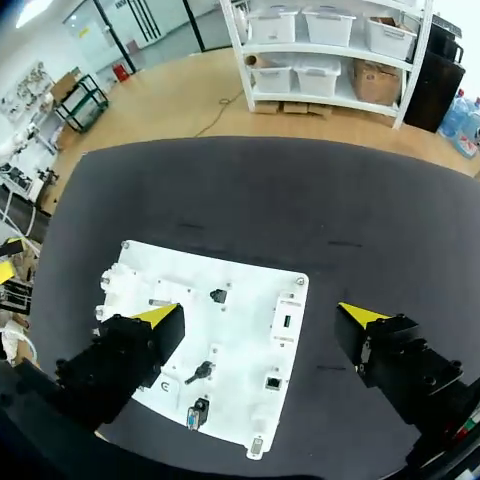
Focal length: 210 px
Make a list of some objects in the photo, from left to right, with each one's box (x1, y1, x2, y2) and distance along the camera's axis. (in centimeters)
- white plastic panel: [96, 241, 309, 459], 23.7 cm
- black cable connector: [185, 361, 213, 385], 21.4 cm
- clear plastic storage bin: [251, 66, 292, 93], 107.9 cm
- white storage shelf: [253, 72, 398, 117], 111.7 cm
- brown cardboard box: [283, 102, 308, 114], 127.5 cm
- clear plastic storage bin: [293, 55, 341, 97], 98.8 cm
- brown cardboard box: [353, 59, 401, 105], 93.3 cm

